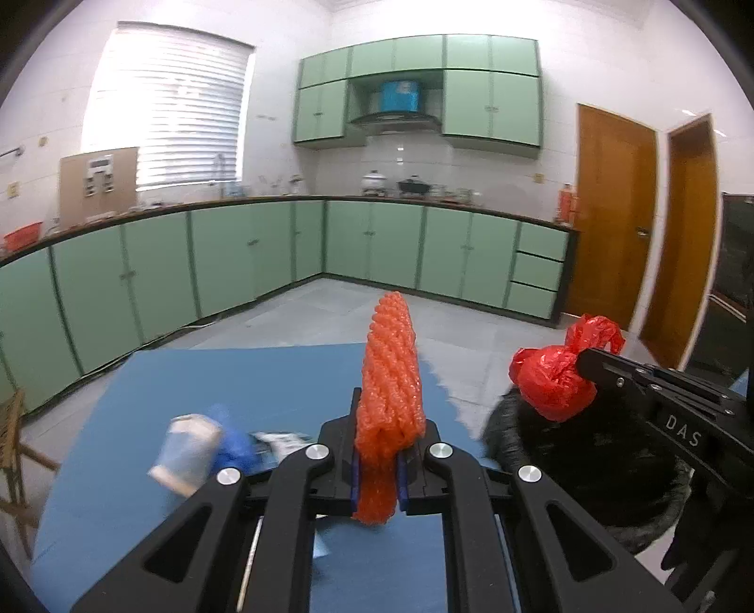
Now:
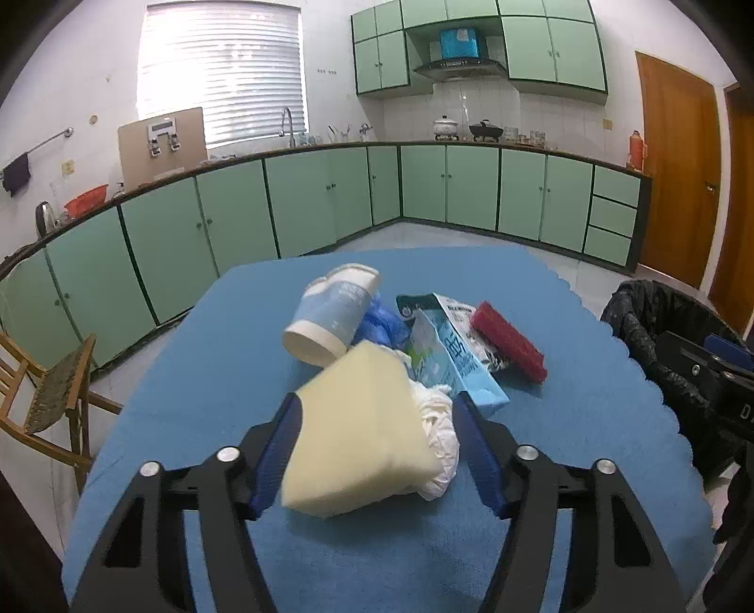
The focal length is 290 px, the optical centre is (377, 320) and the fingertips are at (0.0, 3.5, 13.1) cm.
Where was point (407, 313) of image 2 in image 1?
[259, 447]
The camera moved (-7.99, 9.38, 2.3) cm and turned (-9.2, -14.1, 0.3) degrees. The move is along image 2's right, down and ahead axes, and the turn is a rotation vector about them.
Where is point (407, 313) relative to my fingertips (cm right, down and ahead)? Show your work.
In image 1: (259, 447)
Lens distortion: too large to triangulate
Estimated depth: about 27.7 cm
Right of the camera = (x - centre x) * depth / focal length = (407 - 377) * 27.7 / 290 = 2.9 cm
Down from the camera = (y - centre y) * depth / focal length = (313 - 320) * 27.7 / 290 = -0.7 cm
From the fingertips = (right, down, depth) - fingertips = (2.9, -0.7, 27.7) - (0.0, 3.5, 13.1) = (2.9, -4.2, 14.6) cm
Between the fingers? no
